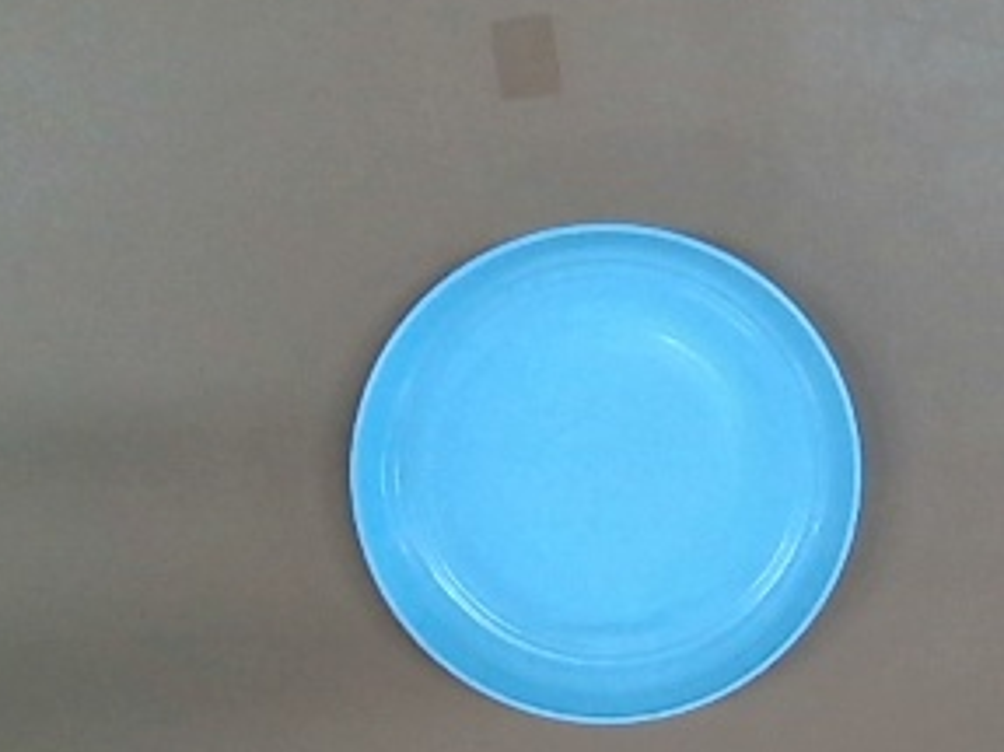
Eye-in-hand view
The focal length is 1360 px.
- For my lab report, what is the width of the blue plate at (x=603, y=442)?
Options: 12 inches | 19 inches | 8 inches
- 8 inches
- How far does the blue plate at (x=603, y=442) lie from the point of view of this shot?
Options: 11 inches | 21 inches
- 21 inches
